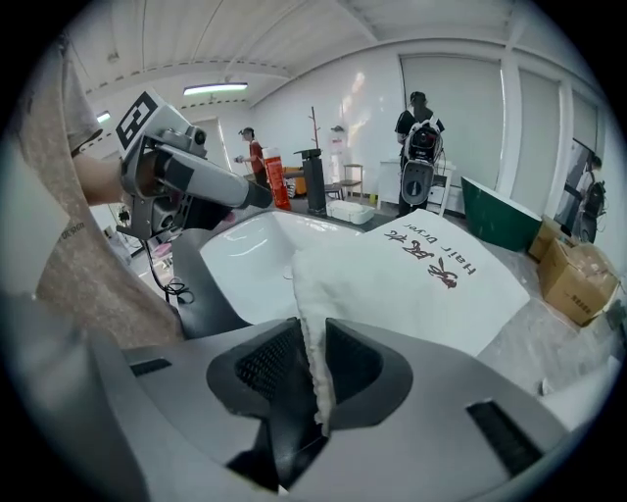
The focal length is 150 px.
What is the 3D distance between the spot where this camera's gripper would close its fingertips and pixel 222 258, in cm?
36.9

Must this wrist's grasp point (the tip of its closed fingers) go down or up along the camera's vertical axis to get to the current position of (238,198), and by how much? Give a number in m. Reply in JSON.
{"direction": "up", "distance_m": 0.095}

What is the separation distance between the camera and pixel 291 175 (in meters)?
0.446

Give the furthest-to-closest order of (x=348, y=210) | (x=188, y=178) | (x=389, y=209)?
1. (x=389, y=209)
2. (x=348, y=210)
3. (x=188, y=178)

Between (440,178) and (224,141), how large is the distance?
5205 mm

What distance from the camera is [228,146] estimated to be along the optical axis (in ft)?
11.725

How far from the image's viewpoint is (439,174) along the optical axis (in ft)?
4.689

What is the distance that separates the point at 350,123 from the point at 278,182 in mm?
2770

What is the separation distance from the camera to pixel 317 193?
419mm

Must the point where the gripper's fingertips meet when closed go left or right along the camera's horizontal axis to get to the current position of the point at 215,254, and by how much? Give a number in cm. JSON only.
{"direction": "left", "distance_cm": 27.1}

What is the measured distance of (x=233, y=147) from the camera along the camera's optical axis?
144.41 inches

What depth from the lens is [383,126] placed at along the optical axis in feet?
6.267

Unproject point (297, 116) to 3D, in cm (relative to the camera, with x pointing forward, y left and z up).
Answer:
(273.7, 35.8, 302.6)

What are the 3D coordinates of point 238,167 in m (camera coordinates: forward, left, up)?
(4.001, 2.316, 2.506)

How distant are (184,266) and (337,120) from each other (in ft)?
10.752

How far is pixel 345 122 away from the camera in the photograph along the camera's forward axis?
223.3 centimetres

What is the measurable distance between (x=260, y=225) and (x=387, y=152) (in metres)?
2.645

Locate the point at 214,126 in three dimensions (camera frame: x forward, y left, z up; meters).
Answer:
(3.070, 2.848, 3.477)

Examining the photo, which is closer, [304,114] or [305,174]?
[305,174]

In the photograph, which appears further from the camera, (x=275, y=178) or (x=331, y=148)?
(x=331, y=148)

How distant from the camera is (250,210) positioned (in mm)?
589

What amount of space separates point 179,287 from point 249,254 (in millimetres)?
216

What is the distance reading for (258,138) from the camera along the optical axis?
3.891 meters

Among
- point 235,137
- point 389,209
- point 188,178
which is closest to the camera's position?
point 188,178

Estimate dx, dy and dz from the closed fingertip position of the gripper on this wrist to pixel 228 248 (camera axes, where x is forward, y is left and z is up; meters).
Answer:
(0.309, 0.249, 0.050)

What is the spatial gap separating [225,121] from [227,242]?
5.149 m

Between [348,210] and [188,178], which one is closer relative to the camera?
[188,178]
